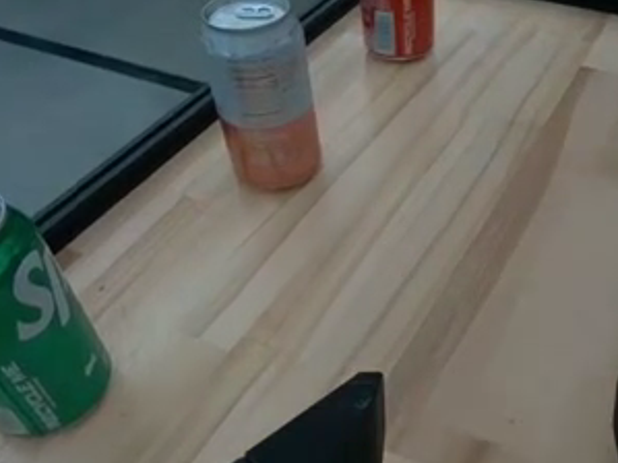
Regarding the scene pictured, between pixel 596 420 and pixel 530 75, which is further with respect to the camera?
pixel 530 75

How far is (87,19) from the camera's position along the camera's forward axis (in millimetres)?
2746

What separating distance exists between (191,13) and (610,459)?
8.612 feet

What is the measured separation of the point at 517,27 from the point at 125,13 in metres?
2.342

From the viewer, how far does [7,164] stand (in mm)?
2093

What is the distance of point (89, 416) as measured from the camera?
14.96 inches

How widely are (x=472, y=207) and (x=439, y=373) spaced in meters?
0.145

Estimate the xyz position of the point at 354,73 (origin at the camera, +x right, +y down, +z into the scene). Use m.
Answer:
(0.044, -0.141, 0.620)

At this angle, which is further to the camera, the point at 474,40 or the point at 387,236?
the point at 474,40

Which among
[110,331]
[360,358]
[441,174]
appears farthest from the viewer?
[441,174]

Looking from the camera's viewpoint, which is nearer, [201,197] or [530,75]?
[201,197]

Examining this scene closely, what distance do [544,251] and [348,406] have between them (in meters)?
0.365

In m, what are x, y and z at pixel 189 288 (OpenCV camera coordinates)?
(-0.073, 0.037, 0.444)

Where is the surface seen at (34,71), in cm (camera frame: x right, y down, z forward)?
(-88.3, -52.0, 248.4)

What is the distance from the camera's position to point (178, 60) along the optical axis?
2437mm

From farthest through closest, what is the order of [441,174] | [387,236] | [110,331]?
[441,174] → [387,236] → [110,331]

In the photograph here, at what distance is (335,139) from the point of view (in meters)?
0.548

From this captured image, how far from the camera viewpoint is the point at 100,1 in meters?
2.862

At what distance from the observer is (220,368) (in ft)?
1.283

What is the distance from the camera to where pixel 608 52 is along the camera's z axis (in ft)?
1.974

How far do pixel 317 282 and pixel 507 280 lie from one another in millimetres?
121

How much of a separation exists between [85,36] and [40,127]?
1.869 feet

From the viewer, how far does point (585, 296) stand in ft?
1.275
